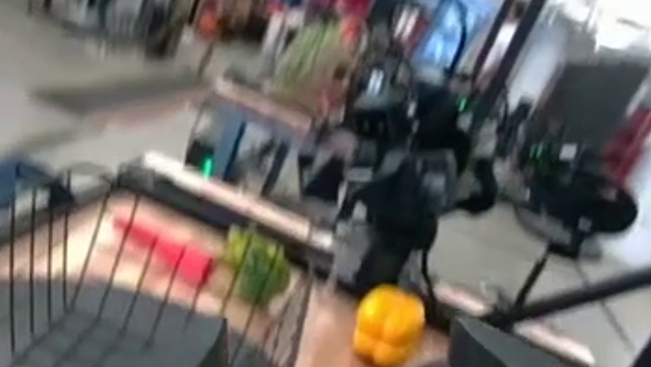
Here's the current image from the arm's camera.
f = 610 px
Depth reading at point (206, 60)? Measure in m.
5.39m

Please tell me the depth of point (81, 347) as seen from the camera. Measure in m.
0.47m

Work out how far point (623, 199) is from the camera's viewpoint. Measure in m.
2.47m

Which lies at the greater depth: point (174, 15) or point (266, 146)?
point (174, 15)

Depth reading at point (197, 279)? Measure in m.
0.65m

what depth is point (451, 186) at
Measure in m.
0.65m

